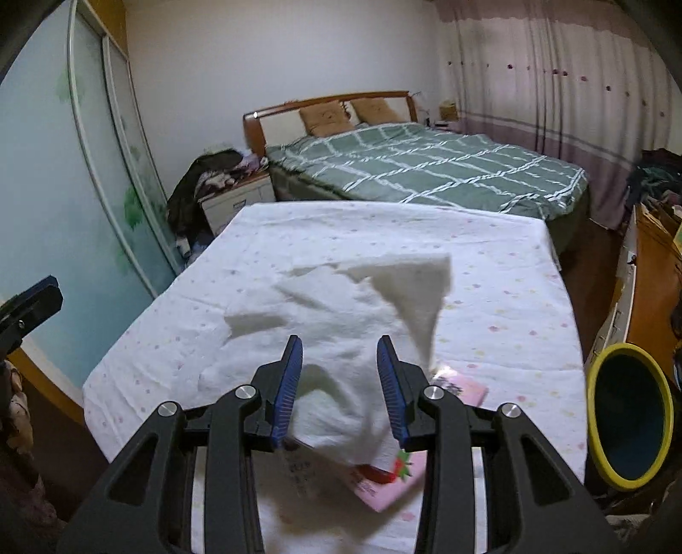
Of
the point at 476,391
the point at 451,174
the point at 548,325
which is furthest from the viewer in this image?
the point at 451,174

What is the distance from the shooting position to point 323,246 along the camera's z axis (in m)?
0.432

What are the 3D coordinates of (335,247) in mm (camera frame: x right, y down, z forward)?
(-6, -51, 425)

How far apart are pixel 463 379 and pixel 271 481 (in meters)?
0.178

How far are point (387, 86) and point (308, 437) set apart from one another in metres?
3.216

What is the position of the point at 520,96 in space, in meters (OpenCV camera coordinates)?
(1.962, -1.966, 1.789)

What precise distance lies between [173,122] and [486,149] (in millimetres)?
2539

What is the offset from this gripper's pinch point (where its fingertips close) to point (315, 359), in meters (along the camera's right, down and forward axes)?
(-0.014, 0.008, 0.010)

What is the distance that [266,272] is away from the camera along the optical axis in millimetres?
398

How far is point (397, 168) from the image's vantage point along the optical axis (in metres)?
1.323

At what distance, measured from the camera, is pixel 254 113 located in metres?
1.886

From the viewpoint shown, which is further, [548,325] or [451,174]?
[451,174]

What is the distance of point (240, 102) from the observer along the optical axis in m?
1.819

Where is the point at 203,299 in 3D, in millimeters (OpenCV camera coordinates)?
(-212, 33, 370)

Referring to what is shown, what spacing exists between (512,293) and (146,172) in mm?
2175

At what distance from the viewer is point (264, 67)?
1.732 meters

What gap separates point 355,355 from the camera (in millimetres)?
142

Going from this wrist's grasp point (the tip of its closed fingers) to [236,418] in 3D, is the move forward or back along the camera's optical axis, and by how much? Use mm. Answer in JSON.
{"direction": "back", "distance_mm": 66}

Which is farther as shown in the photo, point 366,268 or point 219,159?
point 219,159

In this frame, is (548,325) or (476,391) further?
(548,325)

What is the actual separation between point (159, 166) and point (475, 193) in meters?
2.348

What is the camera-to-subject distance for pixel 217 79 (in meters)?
1.602

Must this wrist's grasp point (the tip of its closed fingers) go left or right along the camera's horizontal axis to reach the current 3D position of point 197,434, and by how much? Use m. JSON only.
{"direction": "left", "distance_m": 0.044}

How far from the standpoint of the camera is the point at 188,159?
1.847 m

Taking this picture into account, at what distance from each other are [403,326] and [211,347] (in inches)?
9.48

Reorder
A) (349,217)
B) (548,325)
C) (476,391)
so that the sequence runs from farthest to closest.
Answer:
(349,217) > (548,325) > (476,391)

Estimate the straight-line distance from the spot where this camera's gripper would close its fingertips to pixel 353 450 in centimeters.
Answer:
5.7
